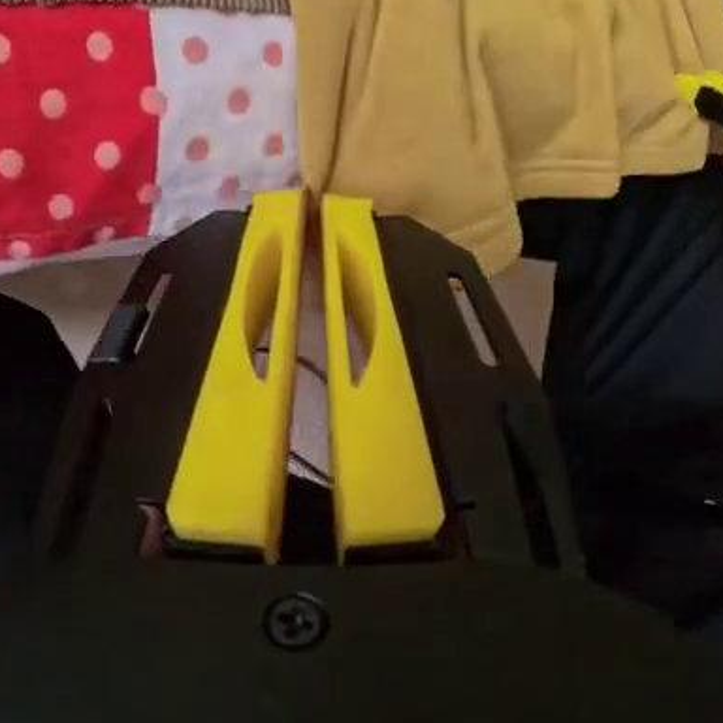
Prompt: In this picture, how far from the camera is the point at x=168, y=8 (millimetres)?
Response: 145 millimetres

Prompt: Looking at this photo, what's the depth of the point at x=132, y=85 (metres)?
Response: 0.150 metres

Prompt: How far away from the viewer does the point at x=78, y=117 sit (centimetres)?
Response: 14.6 centimetres

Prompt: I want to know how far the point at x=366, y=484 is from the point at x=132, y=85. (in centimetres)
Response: 15.3 centimetres

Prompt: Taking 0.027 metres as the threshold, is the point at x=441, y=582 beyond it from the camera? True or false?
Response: True

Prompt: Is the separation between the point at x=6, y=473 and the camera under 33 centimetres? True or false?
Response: True

